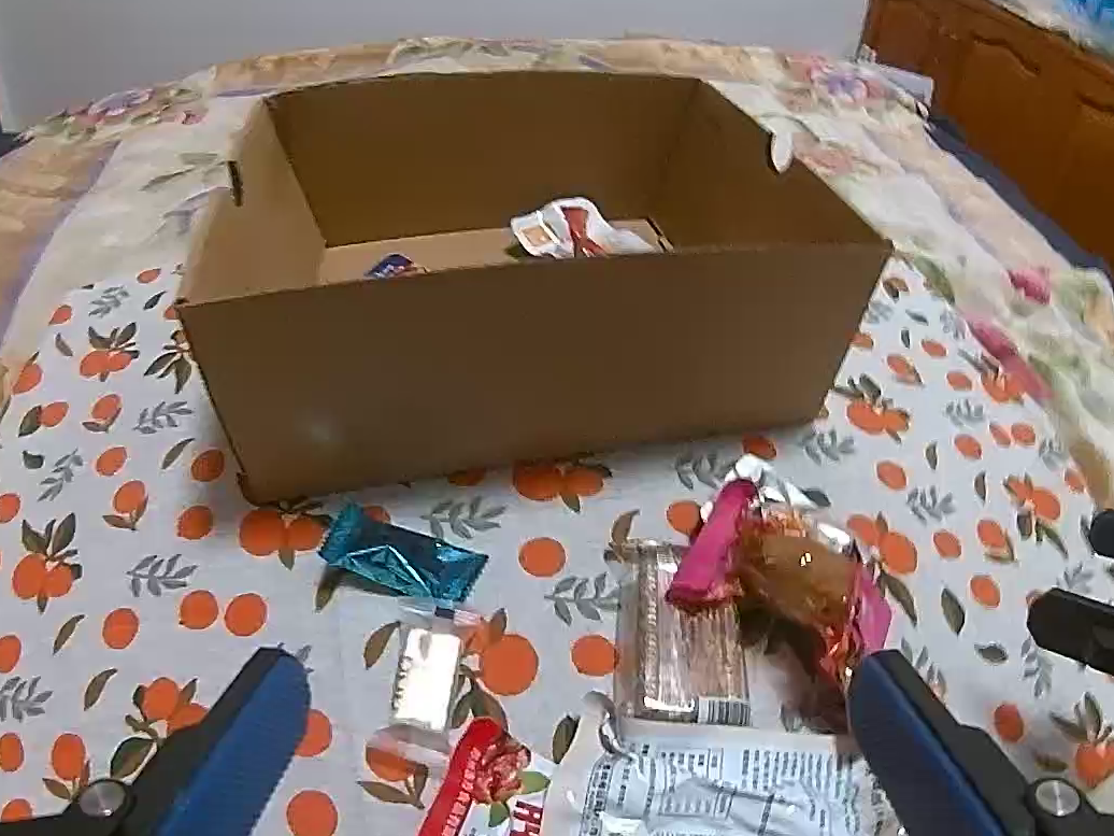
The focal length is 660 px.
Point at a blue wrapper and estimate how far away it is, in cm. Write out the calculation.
Position in the image: (423, 567)
Edge pixels: (330, 530), (471, 585)
Size in pixels = sqrt((471 - 330)^2 + (585 - 530)^2) = 151 px
Physical size ≈ 6.7 cm
Distance from the camera = focal length * physical size / size in pixels = 660 * 6.7 / 151 = 29.3 cm
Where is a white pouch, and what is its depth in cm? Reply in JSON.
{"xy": [709, 809], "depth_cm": 21.0}
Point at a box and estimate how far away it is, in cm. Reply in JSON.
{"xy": [339, 378], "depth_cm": 24.9}
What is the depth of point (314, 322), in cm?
22.4
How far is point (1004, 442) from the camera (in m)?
0.383
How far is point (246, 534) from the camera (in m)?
0.287
